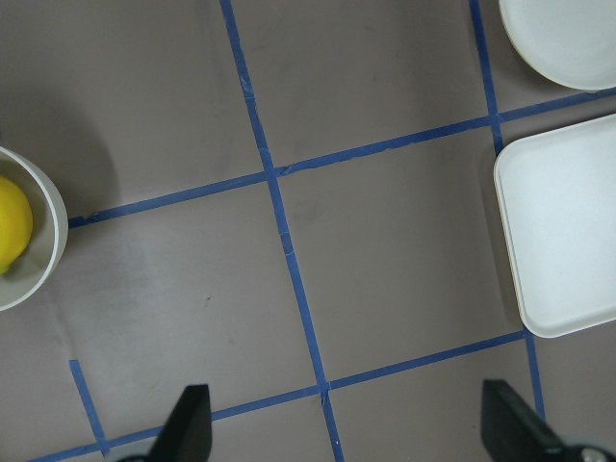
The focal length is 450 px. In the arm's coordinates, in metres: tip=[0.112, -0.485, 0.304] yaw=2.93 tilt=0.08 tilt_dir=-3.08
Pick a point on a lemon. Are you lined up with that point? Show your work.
Lemon: at (15, 212)
Spot straight below the gripper: (301, 260)
Gap right in the image ≈ -0.255 m
Gap up in the image ≈ 0.060 m
Image right, in the arm's axes = (cos(yaw), sin(yaw)) = (cos(2.93), sin(2.93)) = (-0.978, 0.210)
Image up, in the arm's axes = (-sin(yaw), cos(yaw)) = (-0.210, -0.978)
Move = gap right × image right + gap up × image up = -0.255 × (-0.978, 0.210) + 0.060 × (-0.210, -0.978) = (0.237, -0.112) m
Target = tip + move = (0.112, -0.485) + (0.237, -0.112) = (0.349, -0.597) m
Length of the move = √(0.237² + (-0.112)²) = 0.262 m
Lined up (within 0.02 m)? 0.262 ≥ 0.02, so no
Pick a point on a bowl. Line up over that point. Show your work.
Bowl: at (31, 269)
Spot straight below the gripper: (301, 260)
Gap right in the image ≈ -0.263 m
Gap up in the image ≈ 0.002 m
Image right, in the arm's axes = (cos(yaw), sin(yaw)) = (cos(2.93), sin(2.93)) = (-0.978, 0.210)
Image up, in the arm's axes = (-sin(yaw), cos(yaw)) = (-0.210, -0.978)
Move = gap right × image right + gap up × image up = -0.263 × (-0.978, 0.210) + 0.002 × (-0.210, -0.978) = (0.257, -0.057) m
Target = tip + move = (0.112, -0.485) + (0.257, -0.057) = (0.369, -0.542) m
Length of the move = √(0.257² + (-0.057)²) = 0.263 m
Lined up to begin with (within 0.02 m)? 0.263 ≥ 0.02, so no
